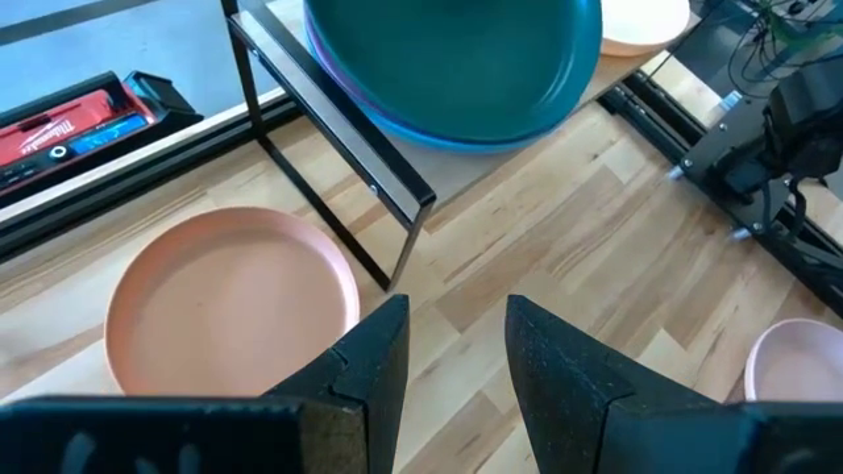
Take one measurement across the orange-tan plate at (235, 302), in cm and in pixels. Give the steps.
Actual size ≈ 18.6 cm
Edge pixels: (111, 302), (358, 302)
Size in pixels = 358 - 111 = 247 px
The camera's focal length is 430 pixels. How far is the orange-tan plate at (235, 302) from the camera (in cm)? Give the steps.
Depth = focal length × actual size / size in pixels = 430 × 18.6 / 247 = 32.4 cm
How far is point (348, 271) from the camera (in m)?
0.372
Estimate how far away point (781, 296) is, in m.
0.497
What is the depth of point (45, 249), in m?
0.338
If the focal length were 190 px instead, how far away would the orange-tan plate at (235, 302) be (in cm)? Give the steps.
Depth = focal length × actual size / size in pixels = 190 × 18.6 / 247 = 14.3 cm
